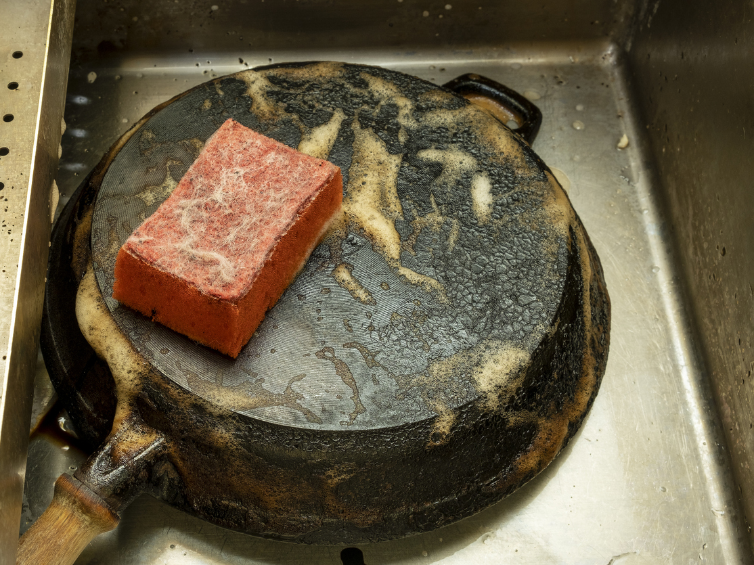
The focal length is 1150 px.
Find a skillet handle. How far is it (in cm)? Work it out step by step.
Location: (502, 102)
Edges: (455, 77), (539, 126)
Size in the image = √((539 - 455)² + (126 - 77)²) = 97 px
Physical size ≈ 5.7 cm
Distance from the camera = focal length · physical size / size in the image = 1150 · 5.7 / 97 = 67.6 cm
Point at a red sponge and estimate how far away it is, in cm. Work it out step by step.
Location: (228, 237)
Edges: (153, 317), (306, 154)
Size in the image = √((306 - 153)² + (317 - 154)²) = 224 px
Physical size ≈ 9.8 cm
Distance from the camera = focal length · physical size / size in the image = 1150 · 9.8 / 224 = 50.3 cm
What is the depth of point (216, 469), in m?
0.52
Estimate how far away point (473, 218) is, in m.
0.56
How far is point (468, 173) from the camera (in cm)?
57.5
